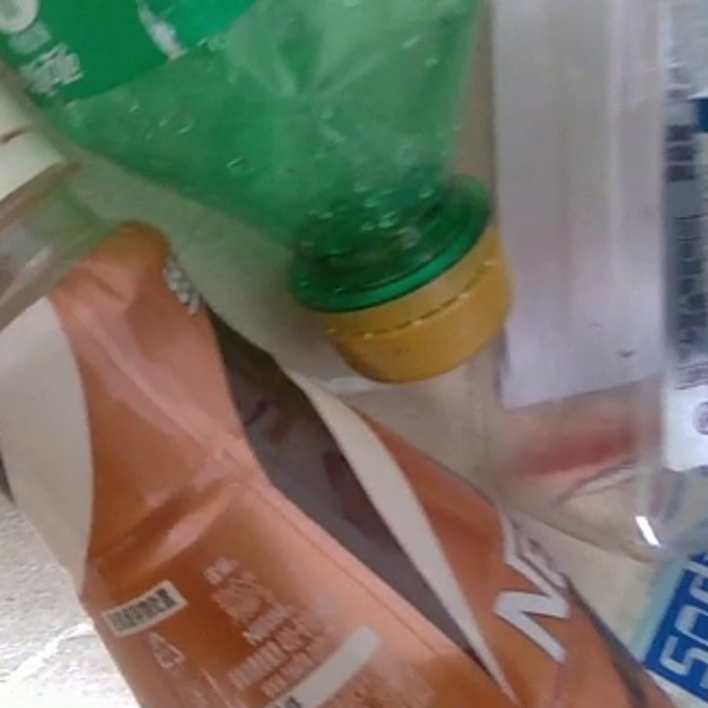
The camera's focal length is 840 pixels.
If the robot must leave behind whichever item appears nearer the bottom of the photo, which of the green bottle near (x=276, y=35) or the brown-orange bottle near (x=360, y=640) does it take?
Answer: The green bottle.
Turn the image upside down: which of the green bottle near (x=276, y=35) or the brown-orange bottle near (x=360, y=640) would now appear higher?
Answer: The brown-orange bottle.
